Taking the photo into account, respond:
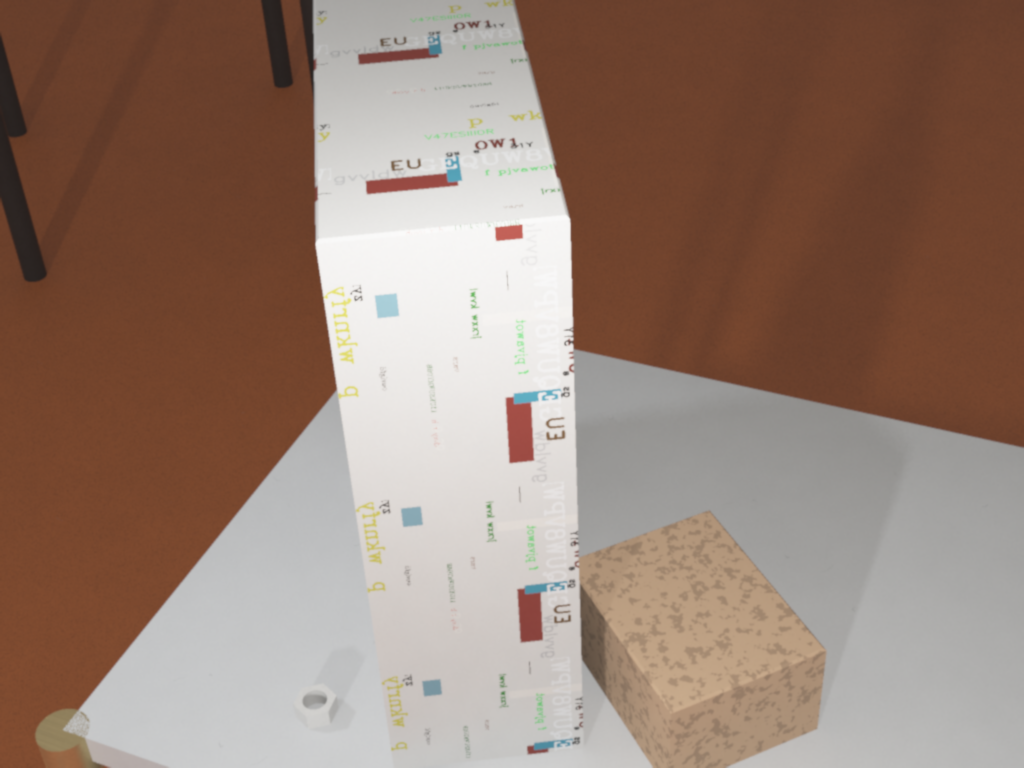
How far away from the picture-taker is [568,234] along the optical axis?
0.383 meters

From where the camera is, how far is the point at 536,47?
90.27 inches

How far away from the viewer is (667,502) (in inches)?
23.58

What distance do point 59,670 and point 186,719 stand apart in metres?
0.906

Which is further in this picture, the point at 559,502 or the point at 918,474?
the point at 918,474

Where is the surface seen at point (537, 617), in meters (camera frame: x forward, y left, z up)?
(0.466, -0.008, -0.071)

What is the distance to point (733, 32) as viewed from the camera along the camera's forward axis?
230.2 cm

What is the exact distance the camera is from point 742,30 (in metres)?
2.306

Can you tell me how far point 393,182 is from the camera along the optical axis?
396 mm

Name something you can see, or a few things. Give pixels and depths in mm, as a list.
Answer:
- box [697,647]: 488 mm

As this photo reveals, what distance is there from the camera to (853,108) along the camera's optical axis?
2104 mm

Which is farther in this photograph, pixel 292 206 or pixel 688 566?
pixel 292 206

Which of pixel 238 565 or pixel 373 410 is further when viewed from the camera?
pixel 238 565

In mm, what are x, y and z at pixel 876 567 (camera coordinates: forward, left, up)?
(567, -134, -68)

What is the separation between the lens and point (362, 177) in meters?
0.399

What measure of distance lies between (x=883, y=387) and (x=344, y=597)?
115.8 cm

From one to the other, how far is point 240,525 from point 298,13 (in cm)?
194.6

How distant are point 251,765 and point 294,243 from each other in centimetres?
143.7
